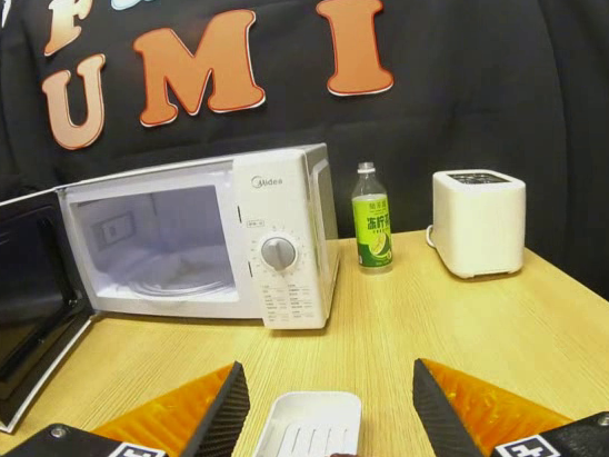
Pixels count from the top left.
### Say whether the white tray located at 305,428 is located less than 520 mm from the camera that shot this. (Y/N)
Y

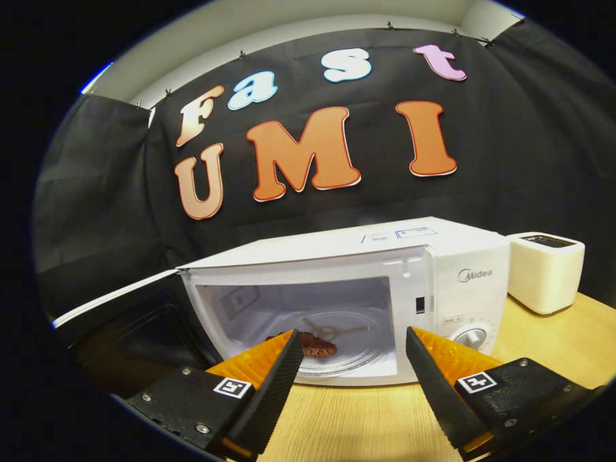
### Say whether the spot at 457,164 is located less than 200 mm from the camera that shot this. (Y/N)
N

